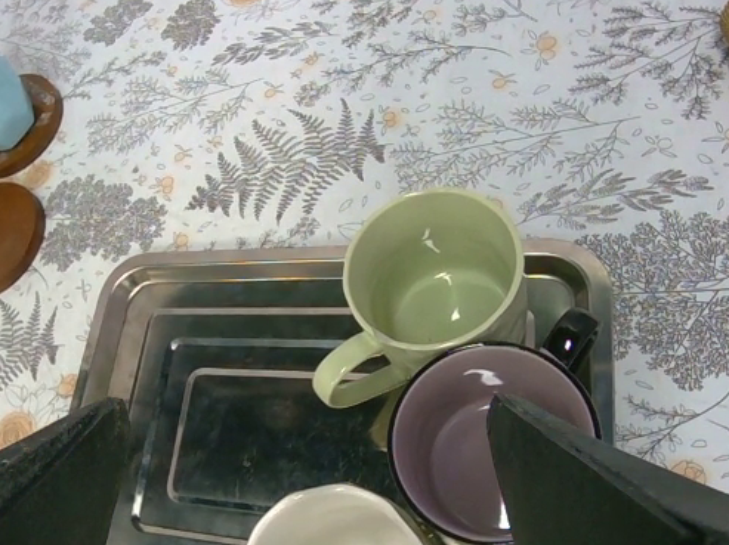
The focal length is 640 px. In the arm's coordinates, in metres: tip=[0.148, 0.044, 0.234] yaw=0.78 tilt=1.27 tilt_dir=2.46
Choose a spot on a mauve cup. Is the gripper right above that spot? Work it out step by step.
Mauve cup: at (436, 443)
Where the gripper would land: (424, 493)
Gap right in the picture ≈ 0.004 m
Gap up in the picture ≈ 0.025 m
Picture right, in the arm's axes = (cos(yaw), sin(yaw)) = (cos(0.78), sin(0.78)) = (0.711, 0.703)
Picture up, in the arm's axes = (-sin(yaw), cos(yaw)) = (-0.703, 0.711)
Move = gap right * picture right + gap up * picture up = 0.004 * (0.711, 0.703) + 0.025 * (-0.703, 0.711) = (-0.015, 0.021) m
Target = tip + move = (0.148, 0.044) + (-0.015, 0.021) = (0.133, 0.065) m
Distance to move = sqrt((-0.015)^2 + 0.021^2) = 0.026 m
Lined up (within 0.02 m)? 0.026 >= 0.02, so no
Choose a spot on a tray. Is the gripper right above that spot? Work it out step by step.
Tray: at (219, 325)
Where the gripper would land: (424, 493)
Gap right in the picture ≈ -0.149 m
Gap up in the picture ≈ 0.132 m
Picture right, in the arm's axes = (cos(yaw), sin(yaw)) = (cos(0.78), sin(0.78)) = (0.711, 0.703)
Picture up, in the arm's axes = (-sin(yaw), cos(yaw)) = (-0.703, 0.711)
Move = gap right * picture right + gap up * picture up = -0.149 * (0.711, 0.703) + 0.132 * (-0.703, 0.711) = (-0.199, -0.011) m
Target = tip + move = (0.148, 0.044) + (-0.199, -0.011) = (-0.051, 0.033) m
Distance to move = sqrt((-0.199)^2 + (-0.011)^2) = 0.199 m
Lined up (within 0.02 m)? 0.199 >= 0.02, so no
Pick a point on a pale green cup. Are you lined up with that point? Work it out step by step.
Pale green cup: at (432, 260)
Where the gripper would land: (424, 493)
Gap right in the picture ≈ 0.004 m
Gap up in the picture ≈ 0.142 m
Picture right, in the arm's axes = (cos(yaw), sin(yaw)) = (cos(0.78), sin(0.78)) = (0.711, 0.703)
Picture up, in the arm's axes = (-sin(yaw), cos(yaw)) = (-0.703, 0.711)
Move = gap right * picture right + gap up * picture up = 0.004 * (0.711, 0.703) + 0.142 * (-0.703, 0.711) = (-0.097, 0.104) m
Target = tip + move = (0.148, 0.044) + (-0.097, 0.104) = (0.051, 0.148) m
Distance to move = sqrt((-0.097)^2 + 0.104^2) = 0.142 m
Lined up (within 0.02 m)? 0.142 >= 0.02, so no
